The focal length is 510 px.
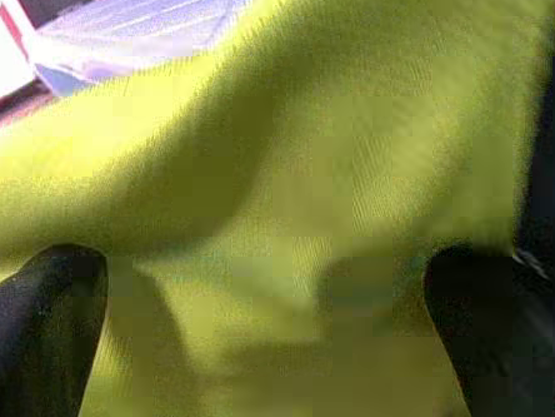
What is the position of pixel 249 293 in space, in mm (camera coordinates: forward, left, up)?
(100, 6, -17)

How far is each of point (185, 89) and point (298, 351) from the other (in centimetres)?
6.1

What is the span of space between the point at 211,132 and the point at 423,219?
0.04m

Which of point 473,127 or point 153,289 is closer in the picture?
point 473,127

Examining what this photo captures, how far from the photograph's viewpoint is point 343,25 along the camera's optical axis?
7.0cm

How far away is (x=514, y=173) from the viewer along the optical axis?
8.2 cm

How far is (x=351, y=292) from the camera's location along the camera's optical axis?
0.10 m

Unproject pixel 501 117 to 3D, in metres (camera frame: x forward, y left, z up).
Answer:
(0.076, -0.032, 0.013)

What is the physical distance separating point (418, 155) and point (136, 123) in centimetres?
4.5

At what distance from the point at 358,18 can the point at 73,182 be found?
0.167 ft

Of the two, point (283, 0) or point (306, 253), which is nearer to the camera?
point (283, 0)

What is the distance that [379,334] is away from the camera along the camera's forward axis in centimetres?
10.5

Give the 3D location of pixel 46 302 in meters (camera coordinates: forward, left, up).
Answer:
(0.070, 0.033, -0.014)

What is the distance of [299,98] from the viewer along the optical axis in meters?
0.08

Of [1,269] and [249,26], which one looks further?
[1,269]

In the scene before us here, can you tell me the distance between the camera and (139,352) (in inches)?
4.34

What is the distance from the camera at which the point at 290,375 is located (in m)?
0.11

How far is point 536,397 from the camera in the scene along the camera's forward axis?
0.07 metres

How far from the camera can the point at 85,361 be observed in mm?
80

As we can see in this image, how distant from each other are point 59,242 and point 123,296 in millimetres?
20
